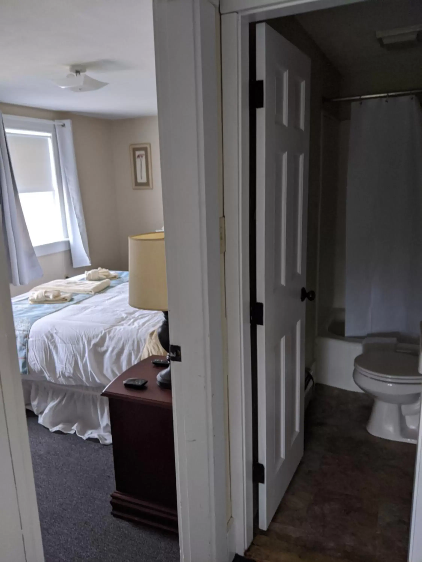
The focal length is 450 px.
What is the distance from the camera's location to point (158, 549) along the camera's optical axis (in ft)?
6.20

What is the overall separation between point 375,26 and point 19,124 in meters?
3.42

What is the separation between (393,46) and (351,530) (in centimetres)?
256

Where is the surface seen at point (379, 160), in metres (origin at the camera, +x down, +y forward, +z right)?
(-0.80, 3.01, 1.12)

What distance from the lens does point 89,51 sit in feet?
8.84

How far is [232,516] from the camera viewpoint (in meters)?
1.79

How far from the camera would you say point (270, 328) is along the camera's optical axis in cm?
178

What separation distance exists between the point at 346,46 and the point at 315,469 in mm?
2384

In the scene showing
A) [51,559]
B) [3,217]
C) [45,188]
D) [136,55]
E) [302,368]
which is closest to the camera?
[51,559]

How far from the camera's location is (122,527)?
6.62ft

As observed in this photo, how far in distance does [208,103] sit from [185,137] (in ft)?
0.41

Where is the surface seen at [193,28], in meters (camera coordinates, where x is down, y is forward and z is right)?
(-0.73, 1.30, -0.05)

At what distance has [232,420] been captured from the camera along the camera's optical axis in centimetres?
171

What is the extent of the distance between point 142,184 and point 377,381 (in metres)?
4.01

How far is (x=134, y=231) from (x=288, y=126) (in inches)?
166

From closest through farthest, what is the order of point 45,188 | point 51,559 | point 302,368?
point 51,559 < point 302,368 < point 45,188

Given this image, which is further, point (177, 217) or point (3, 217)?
point (3, 217)

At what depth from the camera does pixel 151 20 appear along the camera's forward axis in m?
2.23

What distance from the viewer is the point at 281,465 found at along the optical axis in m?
2.04

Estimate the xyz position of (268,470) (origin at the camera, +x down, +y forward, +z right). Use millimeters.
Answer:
(787, 1873, 239)

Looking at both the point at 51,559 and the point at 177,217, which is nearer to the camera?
the point at 177,217

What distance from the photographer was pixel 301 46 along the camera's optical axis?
231 cm
